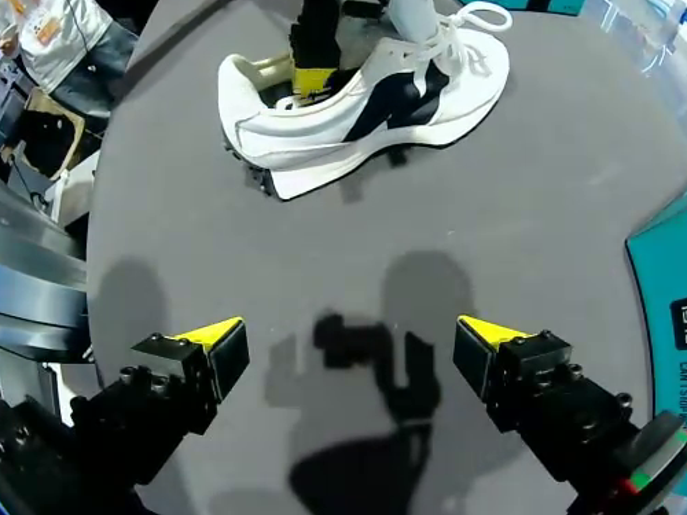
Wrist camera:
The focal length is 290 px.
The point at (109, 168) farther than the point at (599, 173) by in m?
0.079 metres
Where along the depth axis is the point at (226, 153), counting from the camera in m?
0.275 metres
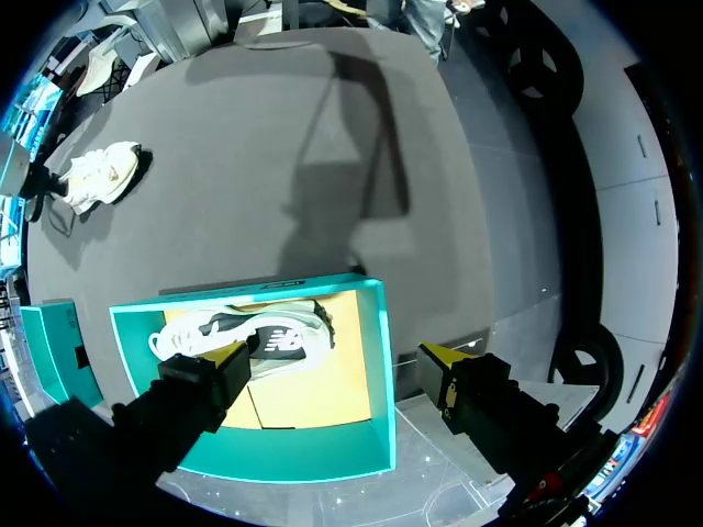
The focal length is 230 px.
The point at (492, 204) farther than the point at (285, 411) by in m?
0.911 metres
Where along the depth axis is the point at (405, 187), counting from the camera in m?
0.384 metres
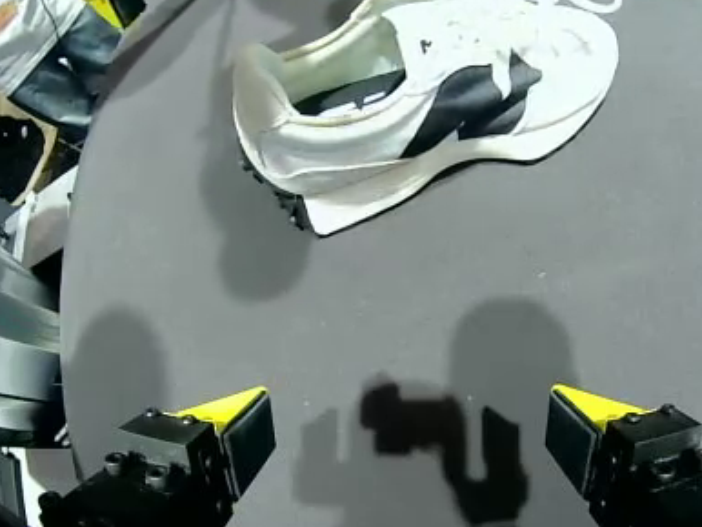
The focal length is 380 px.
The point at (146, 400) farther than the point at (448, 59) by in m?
0.073 metres
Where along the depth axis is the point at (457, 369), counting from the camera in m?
0.214 metres
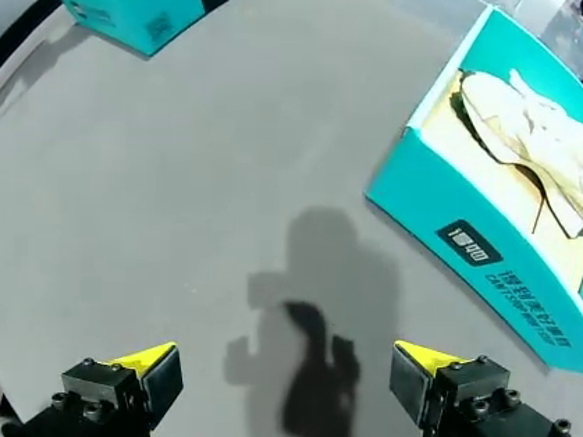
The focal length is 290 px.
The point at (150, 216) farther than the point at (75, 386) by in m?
0.263 metres
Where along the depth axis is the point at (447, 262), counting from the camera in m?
0.287 metres
